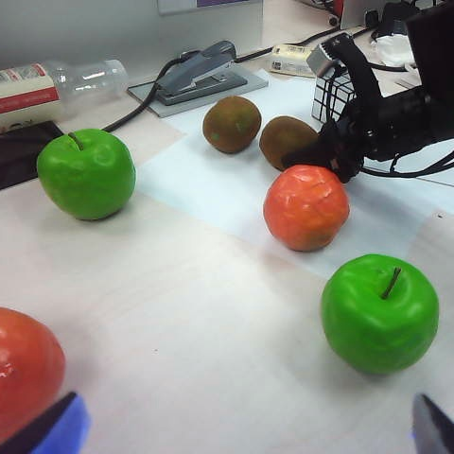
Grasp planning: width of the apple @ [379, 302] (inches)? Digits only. 3.1
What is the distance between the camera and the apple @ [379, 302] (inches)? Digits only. 11.0
